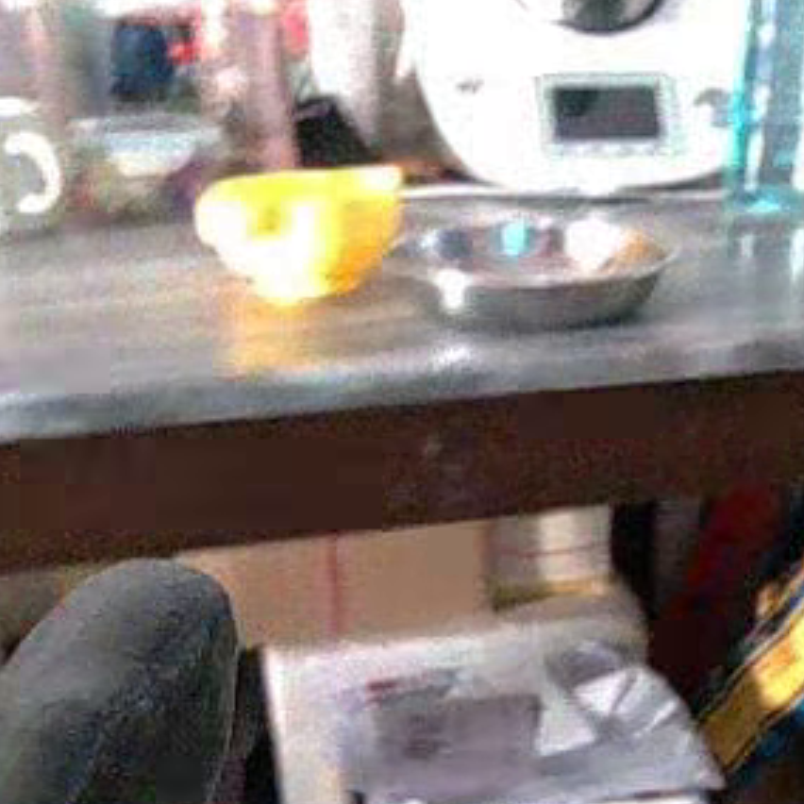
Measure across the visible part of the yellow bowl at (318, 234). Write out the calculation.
Actual size ≈ 10.6 cm
Opposite edges: (206, 242), (398, 230)
Size in the image = √((398 - 206)² + (242 - 230)²) = 192 px
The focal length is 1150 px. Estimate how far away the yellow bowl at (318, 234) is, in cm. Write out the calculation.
Distance = focal length × actual size / size in the image = 1150 × 10.6 / 192 = 63.5 cm
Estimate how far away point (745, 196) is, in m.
0.923
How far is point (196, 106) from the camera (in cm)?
98.3
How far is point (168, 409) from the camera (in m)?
0.519
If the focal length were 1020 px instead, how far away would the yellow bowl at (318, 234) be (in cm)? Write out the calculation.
Distance = focal length × actual size / size in the image = 1020 × 10.6 / 192 = 56.3 cm
